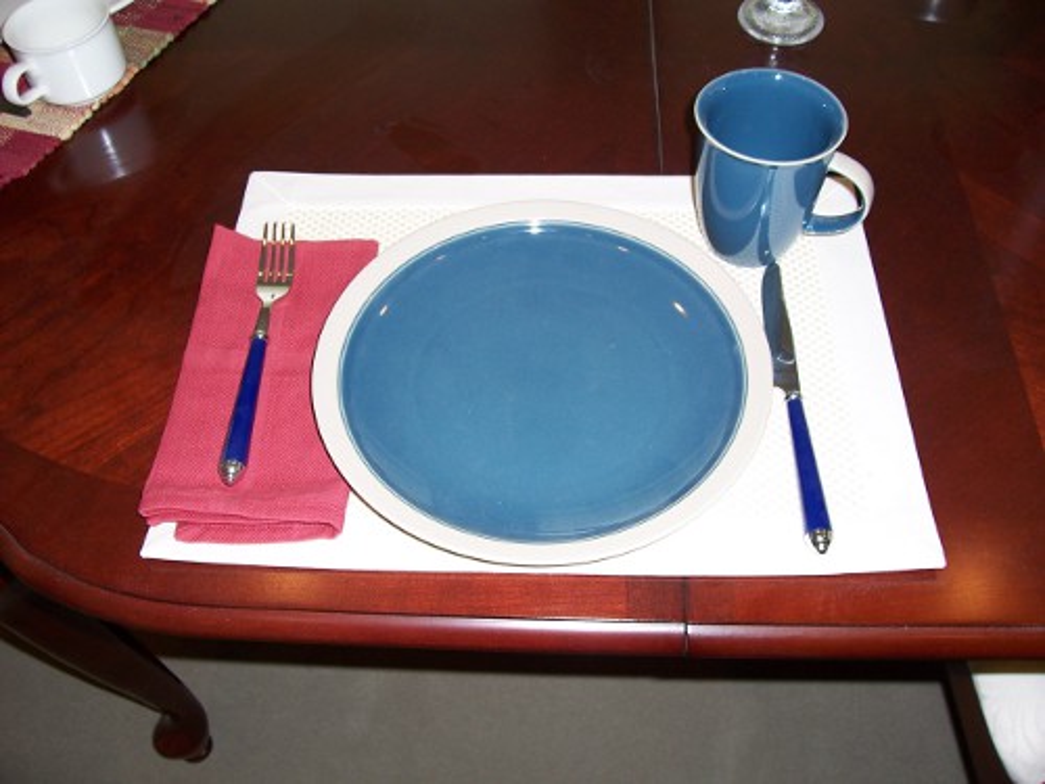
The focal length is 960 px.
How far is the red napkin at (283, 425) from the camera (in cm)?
62.5
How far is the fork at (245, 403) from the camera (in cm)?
65.2
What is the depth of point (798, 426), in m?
0.620
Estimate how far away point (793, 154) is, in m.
0.665
